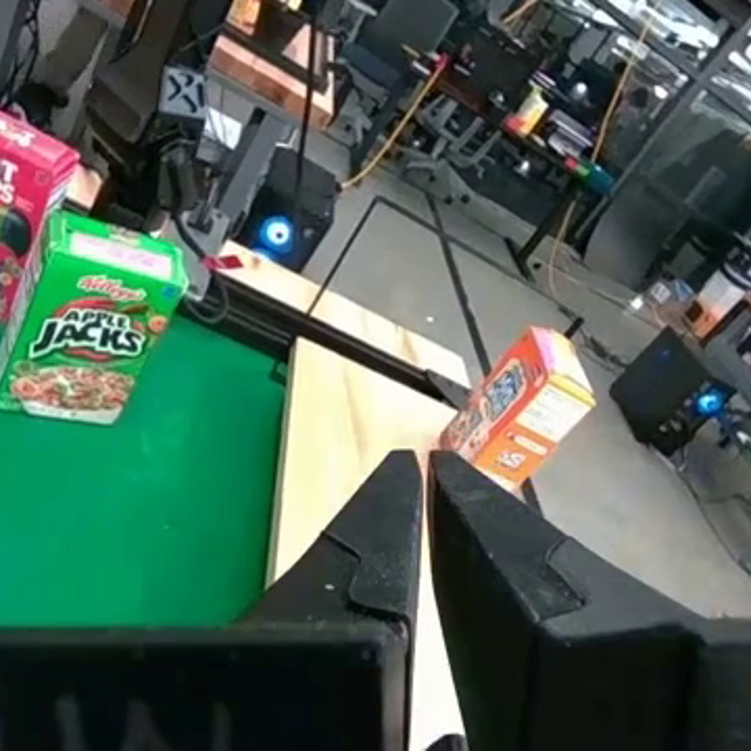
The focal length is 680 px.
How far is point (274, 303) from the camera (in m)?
0.651
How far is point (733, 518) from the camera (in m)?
3.044
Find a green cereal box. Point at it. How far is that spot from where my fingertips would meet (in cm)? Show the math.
Where the fingertips would meet: pixel (435, 489), depth ~ 10.9 cm
Green cereal box: pixel (105, 274), depth ~ 36.3 cm
Forward = object depth - fingertip depth = 36.3 - 10.9 = 25.4 cm
Right of the fingertips ~ -15.1 cm
Down from the fingertips ~ -7.1 cm
Total distance = sqrt(forward**2 + right**2 + down**2) = sqrt(25.4**2 + (-15.1)**2 + (-7.1)**2) = 30.4 cm
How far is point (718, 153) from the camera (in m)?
4.265
